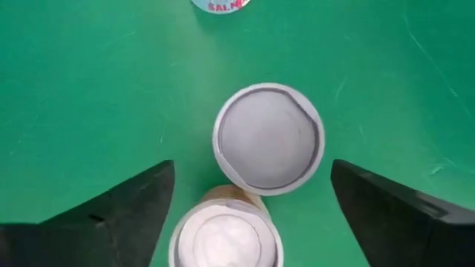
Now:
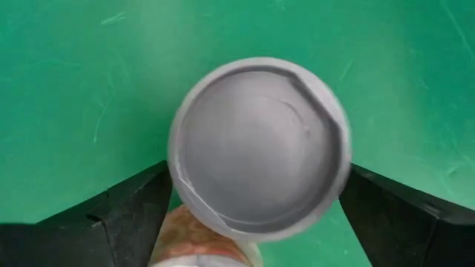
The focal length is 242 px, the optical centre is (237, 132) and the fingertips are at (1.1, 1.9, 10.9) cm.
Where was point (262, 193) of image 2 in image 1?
[271, 168]
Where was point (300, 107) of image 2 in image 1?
[295, 113]
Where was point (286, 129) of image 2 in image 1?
[285, 127]
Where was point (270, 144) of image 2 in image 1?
[277, 137]
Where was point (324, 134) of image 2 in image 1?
[310, 131]
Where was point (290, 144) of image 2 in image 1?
[288, 137]
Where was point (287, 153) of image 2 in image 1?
[286, 142]
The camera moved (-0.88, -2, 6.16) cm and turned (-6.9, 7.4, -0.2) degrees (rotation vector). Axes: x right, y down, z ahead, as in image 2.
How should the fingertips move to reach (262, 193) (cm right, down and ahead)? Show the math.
In image 1: (271, 168)
Lens distortion: small
Without the rotation = (271, 168) rotated by (6.9, -7.4, 0.2) degrees = (239, 138)
Shift in y = 138 − 193 = -55 px
Pixels from centre = 138 − 132 = 6 px
Depth = (focal length × move down − pixels from centre × move ahead) / shift = (242 × (-2) − 6 × 6.16) / (-55) = (-484 − 36.96) / (-55) = -520.96 / (-55) = 9.5 cm
Right of the camera = (x − centre x) × depth / focal length = (262 − 237) × 9.5 / 242 = 1.0 cm
Down from the camera = (y − centre y) × depth / focal length = (193 − 132) × 9.5 / 242 = 2.4 cm
From the fingertips = (right, down, depth) − fingertips = (1.0, 2.4, 9.5) − (1.1, 1.9, 10.9) = (-0.1, 0.5, -1.4) cm
Would the fingertips close on that exact spot? yes
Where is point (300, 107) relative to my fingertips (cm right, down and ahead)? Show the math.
In image 1: (295, 113)
Lens distortion: small
Without the rotation = (295, 113) rotated by (6.9, -7.4, 0.2) degrees = (264, 84)
Shift in x = 264 − 300 = -36 px
Pixels from centre = 264 − 237 = 27 px
Depth = (focal length × move right − pixels from centre × move ahead) / shift = (242 × (-0.88) − 27 × 6.16) / (-36) = (-212.96 − 166.32) / (-36) = -379.28 / (-36) = 10.5 cm
Right of the camera = (x − centre x) × depth / focal length = (300 − 237) × 10.5 / 242 = 2.7 cm
Down from the camera = (y − centre y) × depth / focal length = (107 − 132) × 10.5 / 242 = -1.1 cm
From the fingertips = (right, down, depth) − fingertips = (2.7, -1.1, 10.5) − (1.1, 1.9, 10.9) = (1.6, -3.0, -0.4) cm
Would the fingertips close on that exact spot? no
